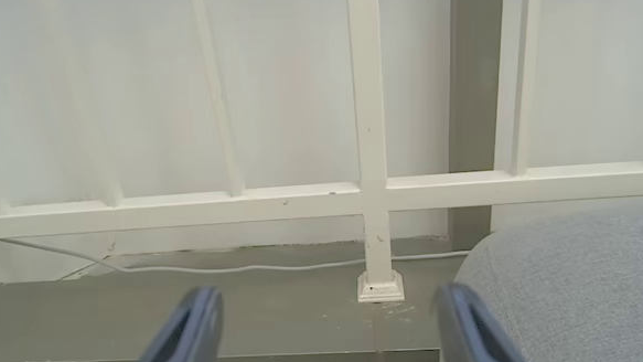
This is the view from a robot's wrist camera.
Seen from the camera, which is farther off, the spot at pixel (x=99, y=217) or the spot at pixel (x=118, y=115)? The spot at pixel (x=118, y=115)
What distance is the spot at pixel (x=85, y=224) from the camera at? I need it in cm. 83.1 centimetres
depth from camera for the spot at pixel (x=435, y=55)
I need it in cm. 97.1 centimetres
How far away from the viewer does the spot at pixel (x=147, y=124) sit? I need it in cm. 104.5 centimetres
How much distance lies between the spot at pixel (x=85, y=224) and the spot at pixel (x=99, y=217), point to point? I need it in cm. 2.9 centimetres
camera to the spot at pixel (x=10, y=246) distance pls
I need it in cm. 101.8 centimetres
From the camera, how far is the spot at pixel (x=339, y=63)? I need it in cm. 98.0 centimetres
